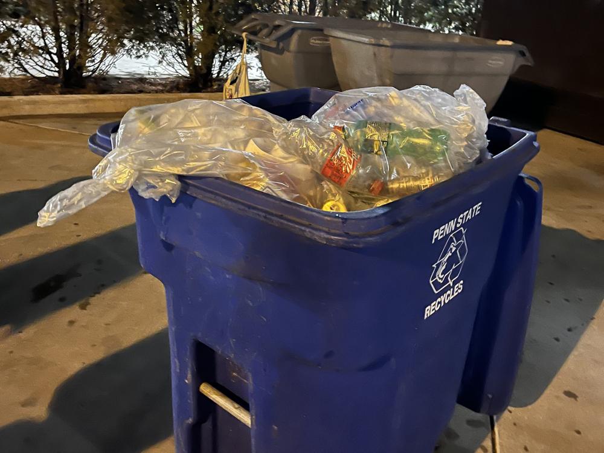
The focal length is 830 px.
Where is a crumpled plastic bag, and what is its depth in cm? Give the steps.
Position in the image: (291, 151)
Endpoints: (46, 203), (484, 133)
Size in pixels = sqrt((484 - 46)^2 + (203 - 133)^2) = 444 px
Real size ≈ 81.9 cm
Distance = focal length * real size / size in pixels = 830 * 81.9 / 444 = 153.1 cm
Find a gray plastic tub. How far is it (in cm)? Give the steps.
Position in the image: (424, 60)
Endpoints: (331, 52), (531, 63)
Size in pixels = sqrt((531 - 331)^2 + (63 - 52)^2) = 200 px
Real size ≈ 93.7 cm
Distance = focal length * real size / size in pixels = 830 * 93.7 / 200 = 388.9 cm
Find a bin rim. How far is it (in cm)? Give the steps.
Position in the image: (351, 221)
Endpoints: (131, 191), (520, 170)
Size in pixels = sqrt((520 - 131)^2 + (191 - 170)^2) = 390 px
Real size ≈ 63.5 cm
Distance = focal length * real size / size in pixels = 830 * 63.5 / 390 = 135.1 cm
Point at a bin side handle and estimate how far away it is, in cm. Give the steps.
Position in the image: (226, 403)
Endpoints: (201, 385), (251, 423)
Size in pixels = sqrt((251 - 201)^2 + (423 - 385)^2) = 63 px
Real size ≈ 12.6 cm
Distance = focal length * real size / size in pixels = 830 * 12.6 / 63 = 166.0 cm
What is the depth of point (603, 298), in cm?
281.4
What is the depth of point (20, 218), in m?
3.16
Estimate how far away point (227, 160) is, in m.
1.43
